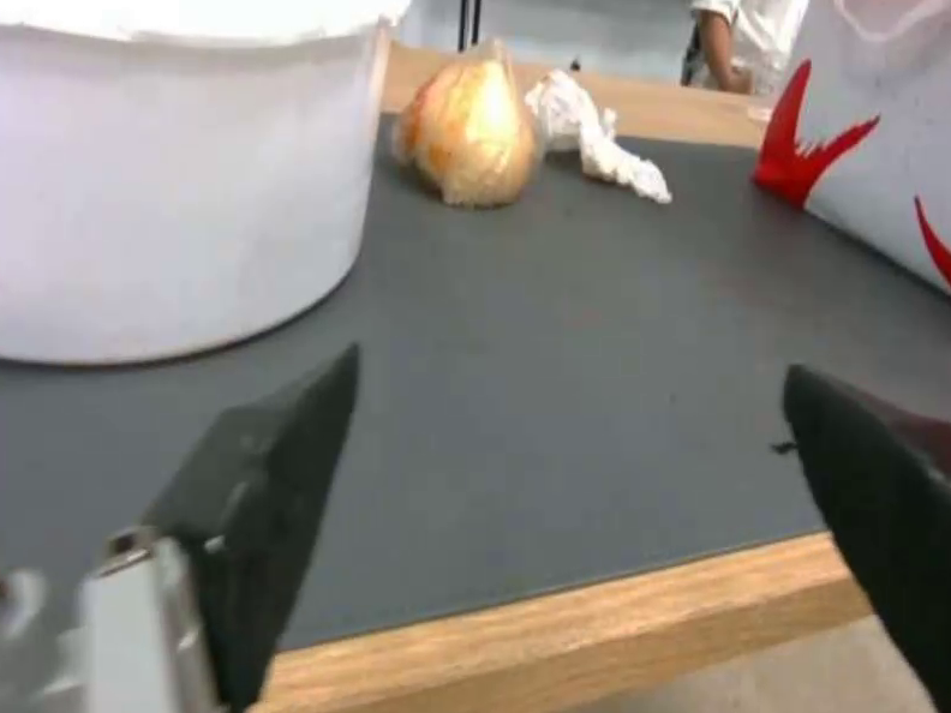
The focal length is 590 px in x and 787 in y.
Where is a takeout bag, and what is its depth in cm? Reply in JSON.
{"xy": [934, 127], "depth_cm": 35.0}
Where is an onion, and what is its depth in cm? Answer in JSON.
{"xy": [462, 130], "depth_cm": 33.7}
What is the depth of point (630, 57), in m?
3.381
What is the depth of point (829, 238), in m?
0.437
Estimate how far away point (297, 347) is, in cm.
22.5
